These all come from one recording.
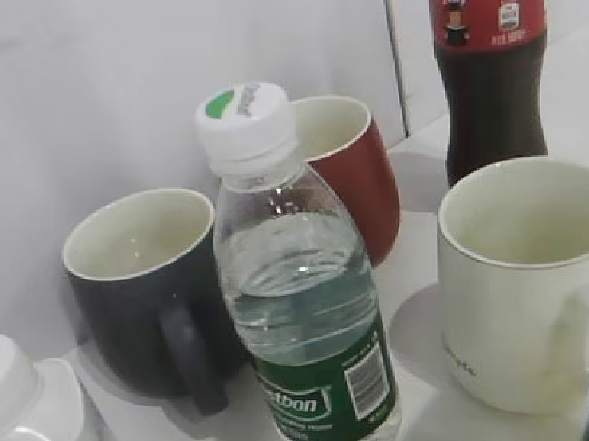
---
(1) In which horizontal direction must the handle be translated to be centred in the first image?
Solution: Right
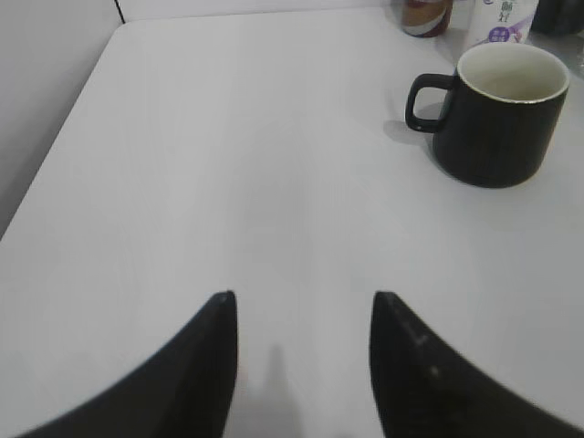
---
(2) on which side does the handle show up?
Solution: Right
